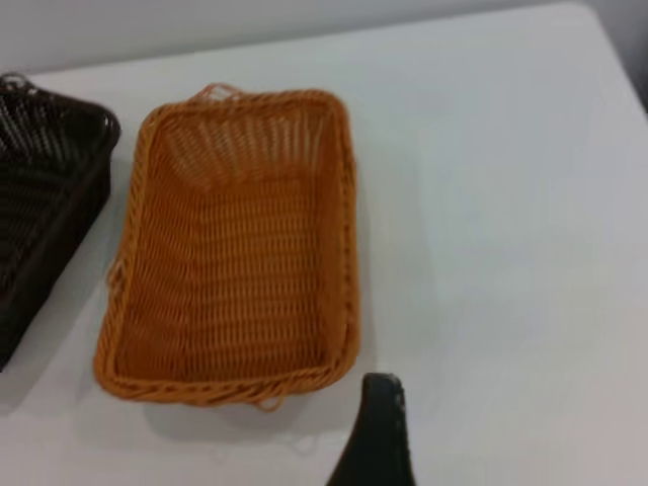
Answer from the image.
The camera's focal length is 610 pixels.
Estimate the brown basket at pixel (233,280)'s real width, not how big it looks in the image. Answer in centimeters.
20.3 cm
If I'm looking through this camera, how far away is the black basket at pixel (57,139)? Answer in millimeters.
645 mm
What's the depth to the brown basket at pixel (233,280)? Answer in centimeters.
58.0 cm
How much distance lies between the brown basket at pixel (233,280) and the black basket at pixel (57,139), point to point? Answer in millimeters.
248 mm
